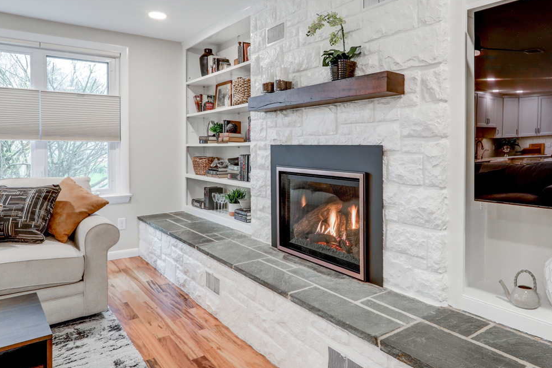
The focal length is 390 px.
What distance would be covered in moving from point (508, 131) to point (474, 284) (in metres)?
0.78

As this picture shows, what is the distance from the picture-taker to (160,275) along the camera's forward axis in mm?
3899

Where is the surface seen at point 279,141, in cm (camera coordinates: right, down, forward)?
(4, -32, 289)

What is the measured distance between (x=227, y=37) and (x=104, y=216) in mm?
2233

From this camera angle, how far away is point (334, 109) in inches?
92.5

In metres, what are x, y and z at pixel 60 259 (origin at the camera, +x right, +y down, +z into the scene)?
(-1.37, 0.47, 2.84)

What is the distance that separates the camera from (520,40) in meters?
1.49

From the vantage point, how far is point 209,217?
13.6ft

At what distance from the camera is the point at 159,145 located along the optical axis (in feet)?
15.1

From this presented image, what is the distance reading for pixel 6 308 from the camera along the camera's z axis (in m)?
2.19

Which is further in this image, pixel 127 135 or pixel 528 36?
pixel 127 135

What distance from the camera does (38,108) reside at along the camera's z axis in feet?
13.1

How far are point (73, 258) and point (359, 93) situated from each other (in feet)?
7.20

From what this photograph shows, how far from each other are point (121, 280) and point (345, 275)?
7.58 feet

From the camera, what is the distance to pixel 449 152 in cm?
173

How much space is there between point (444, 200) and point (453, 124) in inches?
14.0

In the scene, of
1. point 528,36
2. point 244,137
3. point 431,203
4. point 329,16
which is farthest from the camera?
point 244,137

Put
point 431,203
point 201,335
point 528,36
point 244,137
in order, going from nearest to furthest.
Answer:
point 528,36 → point 431,203 → point 201,335 → point 244,137

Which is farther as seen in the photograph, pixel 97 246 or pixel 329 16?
pixel 97 246

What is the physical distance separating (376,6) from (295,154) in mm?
1088

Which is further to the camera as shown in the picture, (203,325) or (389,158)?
(203,325)

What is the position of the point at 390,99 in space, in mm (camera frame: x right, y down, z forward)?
(602, -441, 1966)

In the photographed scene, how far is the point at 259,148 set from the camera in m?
3.12
